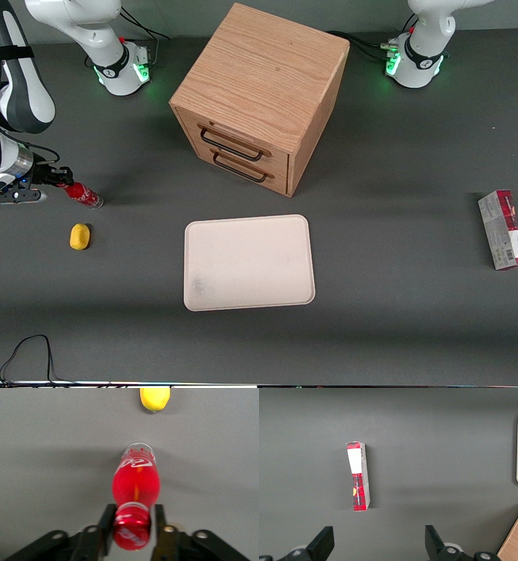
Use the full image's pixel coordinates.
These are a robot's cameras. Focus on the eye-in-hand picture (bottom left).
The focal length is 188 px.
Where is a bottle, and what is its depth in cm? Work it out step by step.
Location: (135, 484)
Edges: (112, 492), (156, 500)
Size in pixels = sqrt((156 - 112)^2 + (500 - 492)^2) = 45 px
Physical size: about 4.2 cm
Depth = focal length * physical size / size in pixels = 188 * 4.2 / 45 = 17.5 cm
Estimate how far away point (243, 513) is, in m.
0.33
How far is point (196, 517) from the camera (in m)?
0.33
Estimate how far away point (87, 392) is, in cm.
28.2
